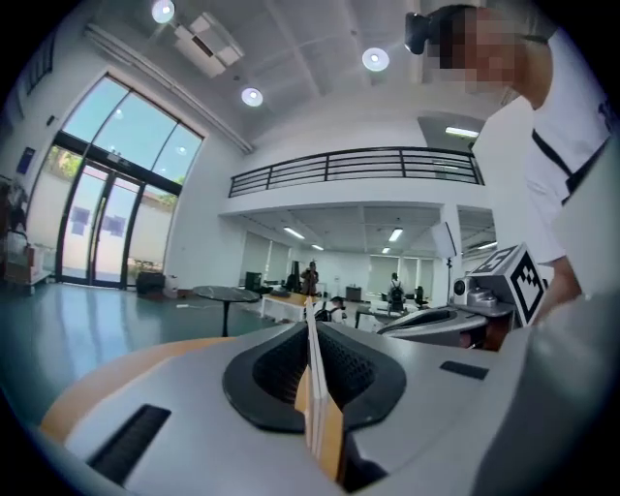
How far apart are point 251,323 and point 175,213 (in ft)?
10.117

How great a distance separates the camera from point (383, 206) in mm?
2724

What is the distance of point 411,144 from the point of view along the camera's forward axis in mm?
2186

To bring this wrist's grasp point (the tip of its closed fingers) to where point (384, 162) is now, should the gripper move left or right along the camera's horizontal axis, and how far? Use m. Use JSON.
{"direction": "right", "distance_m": 1.429}

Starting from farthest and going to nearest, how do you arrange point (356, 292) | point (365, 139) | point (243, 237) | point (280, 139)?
1. point (356, 292)
2. point (243, 237)
3. point (280, 139)
4. point (365, 139)

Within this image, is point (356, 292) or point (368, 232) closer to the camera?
point (368, 232)

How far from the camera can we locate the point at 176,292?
8.707 feet

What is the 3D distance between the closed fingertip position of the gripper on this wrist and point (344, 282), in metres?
7.120

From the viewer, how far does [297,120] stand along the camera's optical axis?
3268 millimetres

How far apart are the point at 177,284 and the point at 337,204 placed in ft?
12.710

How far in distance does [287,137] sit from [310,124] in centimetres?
71.7

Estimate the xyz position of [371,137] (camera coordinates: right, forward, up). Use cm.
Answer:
(135.7, 250.7, 248.9)

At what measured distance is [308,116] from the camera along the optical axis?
314.6 centimetres

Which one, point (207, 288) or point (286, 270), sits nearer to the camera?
point (207, 288)

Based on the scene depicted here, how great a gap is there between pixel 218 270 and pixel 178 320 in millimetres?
2294

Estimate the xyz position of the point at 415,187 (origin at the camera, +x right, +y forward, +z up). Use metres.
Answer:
(1.719, 1.932, 1.059)

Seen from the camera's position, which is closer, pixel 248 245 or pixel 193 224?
pixel 193 224

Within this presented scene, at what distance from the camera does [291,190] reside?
2.854 metres

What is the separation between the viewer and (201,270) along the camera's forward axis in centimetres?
343.9

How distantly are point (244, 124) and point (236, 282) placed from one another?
17.259ft

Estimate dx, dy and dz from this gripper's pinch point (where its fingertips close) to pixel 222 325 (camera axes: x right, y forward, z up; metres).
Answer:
(-1.428, 1.981, -1.156)

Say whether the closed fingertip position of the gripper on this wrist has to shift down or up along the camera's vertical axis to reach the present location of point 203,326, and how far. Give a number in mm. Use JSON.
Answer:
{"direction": "down", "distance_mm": 1091}

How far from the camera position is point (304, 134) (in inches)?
125.23

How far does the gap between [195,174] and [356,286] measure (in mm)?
7294

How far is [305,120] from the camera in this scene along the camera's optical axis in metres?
3.180

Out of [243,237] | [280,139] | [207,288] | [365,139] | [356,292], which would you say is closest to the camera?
[207,288]

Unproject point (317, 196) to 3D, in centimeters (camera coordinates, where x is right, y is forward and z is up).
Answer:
(17.2, 260.6, 105.9)
